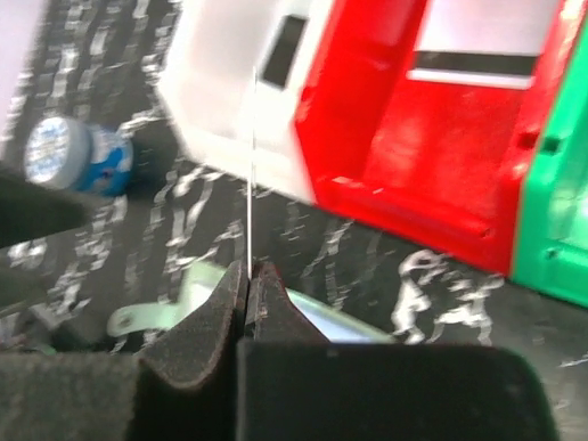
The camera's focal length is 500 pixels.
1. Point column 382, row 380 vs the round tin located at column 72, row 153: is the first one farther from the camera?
no
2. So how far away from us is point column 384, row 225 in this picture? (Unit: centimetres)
27.9cm
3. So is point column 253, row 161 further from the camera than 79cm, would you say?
no
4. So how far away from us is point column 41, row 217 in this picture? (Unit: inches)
11.9in
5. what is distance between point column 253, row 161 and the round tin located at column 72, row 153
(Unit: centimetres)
18.0cm
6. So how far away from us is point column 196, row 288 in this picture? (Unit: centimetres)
40.2cm
